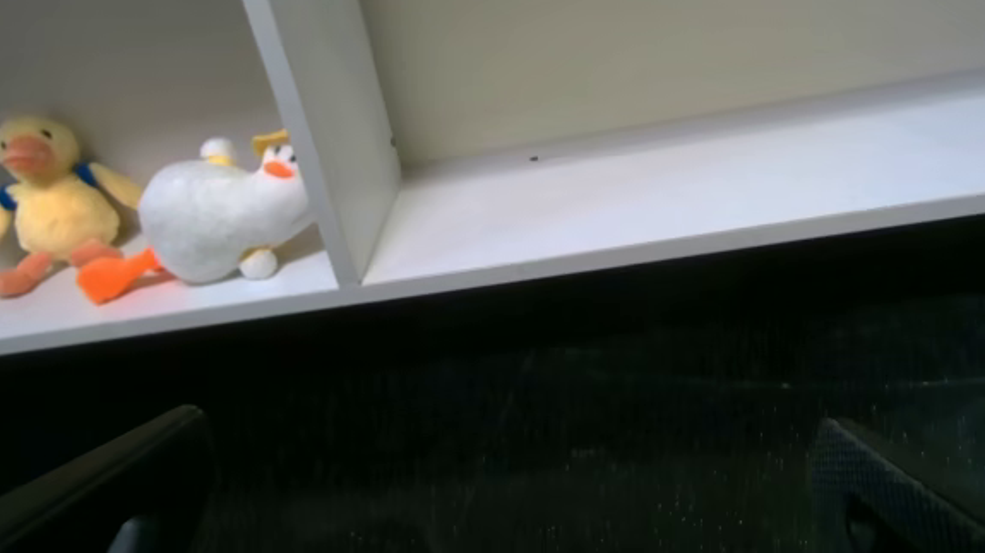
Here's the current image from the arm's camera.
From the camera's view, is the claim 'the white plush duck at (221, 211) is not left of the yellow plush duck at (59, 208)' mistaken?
no

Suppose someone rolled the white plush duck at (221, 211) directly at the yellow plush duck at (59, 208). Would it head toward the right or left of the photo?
left

